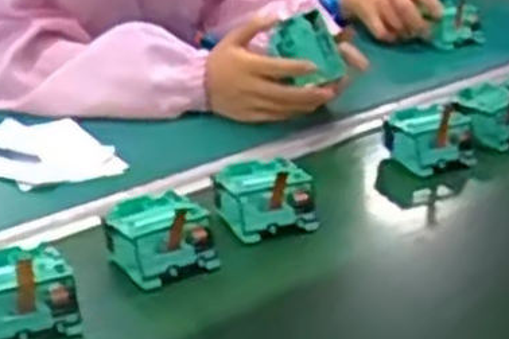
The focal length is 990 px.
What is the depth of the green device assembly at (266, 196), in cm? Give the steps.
Edges: (214, 201), (315, 201)
Actual size ≈ 8.7 cm
Size in pixels = 315 − 214 = 101 px
Distance = focal length × actual size ÷ size in pixels = 990 × 8.7 ÷ 101 = 85.3 cm
